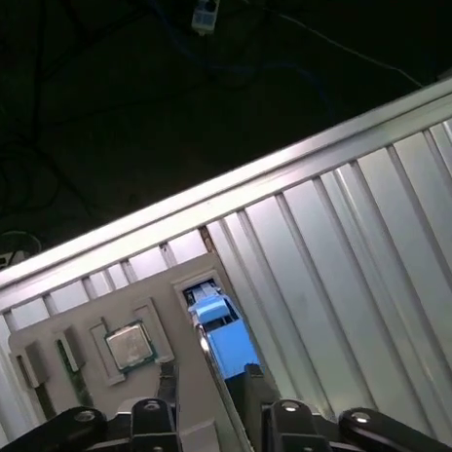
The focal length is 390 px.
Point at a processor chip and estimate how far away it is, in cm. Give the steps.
Location: (131, 351)
Edge pixels: (122, 327), (138, 366)
Apparent size = √((138 - 122)² + (366 - 327)²) = 42 px
Physical size ≈ 3.7 cm
Depth = focal length × physical size / apparent size = 390 × 3.7 / 42 = 34.4 cm
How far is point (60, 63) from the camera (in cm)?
121.9
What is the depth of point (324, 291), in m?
0.367
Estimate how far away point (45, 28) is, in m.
1.218
